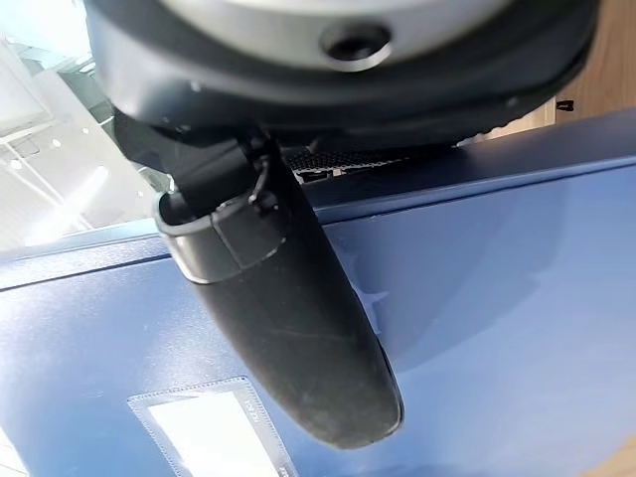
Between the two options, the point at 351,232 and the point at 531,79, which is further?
the point at 351,232

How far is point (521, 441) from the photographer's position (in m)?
0.15

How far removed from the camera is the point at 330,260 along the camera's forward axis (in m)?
0.07

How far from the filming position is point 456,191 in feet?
0.29

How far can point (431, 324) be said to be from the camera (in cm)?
10.9

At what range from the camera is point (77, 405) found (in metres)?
0.13

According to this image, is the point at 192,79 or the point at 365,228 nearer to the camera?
the point at 192,79

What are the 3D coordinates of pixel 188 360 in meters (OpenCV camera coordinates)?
(-0.048, 0.042, 0.112)

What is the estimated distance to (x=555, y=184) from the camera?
8.8 centimetres

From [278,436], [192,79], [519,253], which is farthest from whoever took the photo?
[278,436]

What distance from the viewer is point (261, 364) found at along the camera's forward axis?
70 mm

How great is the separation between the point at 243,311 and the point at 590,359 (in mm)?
139

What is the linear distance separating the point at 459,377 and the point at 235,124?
12.2 centimetres

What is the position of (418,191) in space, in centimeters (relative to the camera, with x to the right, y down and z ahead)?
(3.0, -1.7, 8.9)

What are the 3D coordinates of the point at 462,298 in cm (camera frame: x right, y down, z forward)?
(5.0, 1.8, 10.4)

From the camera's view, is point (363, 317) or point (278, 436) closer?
point (363, 317)

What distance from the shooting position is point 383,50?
0.168 ft

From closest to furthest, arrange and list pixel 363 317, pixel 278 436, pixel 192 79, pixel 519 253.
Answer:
pixel 192 79 → pixel 363 317 → pixel 519 253 → pixel 278 436

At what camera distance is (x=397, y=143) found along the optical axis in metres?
0.08

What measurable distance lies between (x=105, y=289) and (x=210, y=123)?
7.6 cm

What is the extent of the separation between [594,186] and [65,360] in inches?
7.44

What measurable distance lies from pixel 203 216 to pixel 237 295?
0.02m

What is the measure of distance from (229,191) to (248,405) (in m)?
0.10
